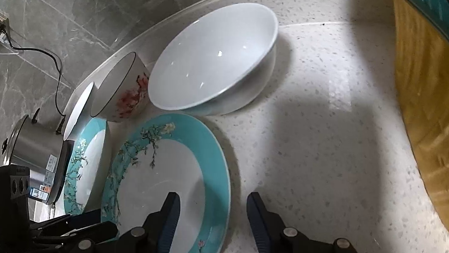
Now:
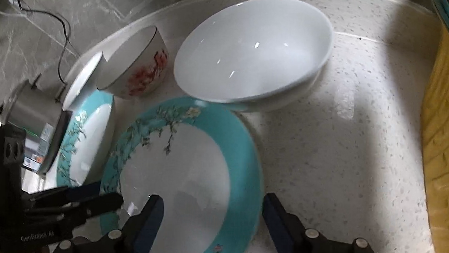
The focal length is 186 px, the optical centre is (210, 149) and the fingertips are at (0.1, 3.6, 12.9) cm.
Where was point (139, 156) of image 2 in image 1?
[131, 175]
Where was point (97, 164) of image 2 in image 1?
[99, 187]
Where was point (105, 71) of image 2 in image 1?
[96, 99]
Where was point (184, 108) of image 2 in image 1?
[162, 125]
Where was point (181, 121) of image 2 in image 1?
[160, 137]
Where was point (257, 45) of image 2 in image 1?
[220, 53]
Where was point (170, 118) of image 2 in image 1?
[151, 136]
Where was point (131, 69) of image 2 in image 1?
[117, 94]
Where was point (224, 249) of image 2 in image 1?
[206, 244]
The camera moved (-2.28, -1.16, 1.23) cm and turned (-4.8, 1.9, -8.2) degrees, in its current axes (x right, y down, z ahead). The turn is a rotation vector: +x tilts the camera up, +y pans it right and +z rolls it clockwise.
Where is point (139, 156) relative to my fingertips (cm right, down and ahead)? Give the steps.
In image 1: (131, 175)
Lens distortion: too large to triangulate
Depth ~ 19.0 cm
Right of the camera ~ -7.7 cm
Down from the camera ~ 0.8 cm
Offset = (right, down, depth) - fingertips = (-7.7, 0.8, 19.0) - (0.1, 3.6, 12.9) = (-7.8, -2.8, 6.1) cm
Between the fingers? no
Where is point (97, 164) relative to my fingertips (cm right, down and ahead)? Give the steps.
In image 1: (99, 187)
Lens distortion: too large to triangulate
Depth ~ 20.2 cm
Right of the camera ~ -14.3 cm
Down from the camera ~ 2.0 cm
Offset = (right, down, depth) - fingertips = (-14.3, 2.0, 20.2) - (0.1, 3.6, 12.9) = (-14.4, -1.6, 7.3) cm
Between the fingers? no
